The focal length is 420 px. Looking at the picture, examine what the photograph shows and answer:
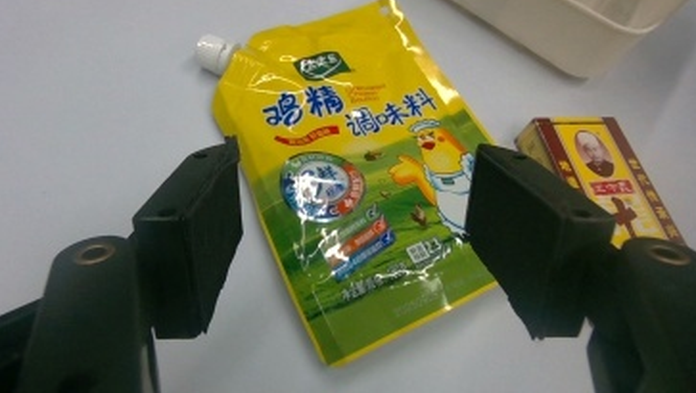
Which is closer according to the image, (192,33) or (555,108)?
(192,33)

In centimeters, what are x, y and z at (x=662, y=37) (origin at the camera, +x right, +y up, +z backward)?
(27.2, 13.8, -37.0)

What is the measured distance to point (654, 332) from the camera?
0.058 m

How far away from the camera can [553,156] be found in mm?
243

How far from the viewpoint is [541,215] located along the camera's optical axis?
0.082m

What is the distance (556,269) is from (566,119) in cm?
21.3

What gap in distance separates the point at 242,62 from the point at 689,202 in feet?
0.978

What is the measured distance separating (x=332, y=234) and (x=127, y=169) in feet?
0.369

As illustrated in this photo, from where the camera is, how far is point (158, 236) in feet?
0.239

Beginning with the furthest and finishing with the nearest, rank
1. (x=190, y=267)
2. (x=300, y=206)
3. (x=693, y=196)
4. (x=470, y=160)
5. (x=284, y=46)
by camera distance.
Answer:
(x=693, y=196) → (x=284, y=46) → (x=470, y=160) → (x=300, y=206) → (x=190, y=267)

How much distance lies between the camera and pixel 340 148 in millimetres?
226

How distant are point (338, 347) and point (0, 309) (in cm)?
14.3

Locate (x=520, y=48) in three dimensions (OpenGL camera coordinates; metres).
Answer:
(0.132, 0.113, -0.323)

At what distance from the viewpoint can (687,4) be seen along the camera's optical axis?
0.404 m

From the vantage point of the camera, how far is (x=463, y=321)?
20.7cm

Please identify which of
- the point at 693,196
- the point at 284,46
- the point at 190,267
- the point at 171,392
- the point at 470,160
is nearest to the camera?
the point at 190,267

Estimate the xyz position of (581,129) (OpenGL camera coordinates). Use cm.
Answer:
(14.2, 4.1, -25.8)

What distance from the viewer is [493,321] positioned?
0.211m

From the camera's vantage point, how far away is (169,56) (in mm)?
252

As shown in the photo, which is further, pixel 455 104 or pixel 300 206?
pixel 455 104

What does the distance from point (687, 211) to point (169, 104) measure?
329 millimetres

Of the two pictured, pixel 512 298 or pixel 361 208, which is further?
pixel 361 208
